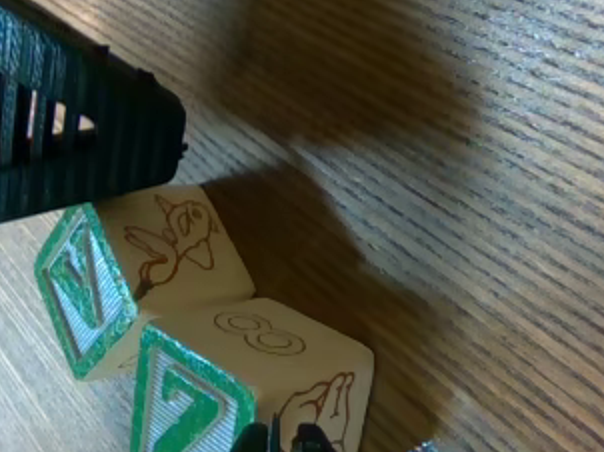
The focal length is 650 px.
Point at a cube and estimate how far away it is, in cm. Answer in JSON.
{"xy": [137, 259], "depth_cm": 12.2}
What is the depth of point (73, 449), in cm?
19.3
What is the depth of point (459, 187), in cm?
10.5
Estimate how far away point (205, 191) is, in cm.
14.6
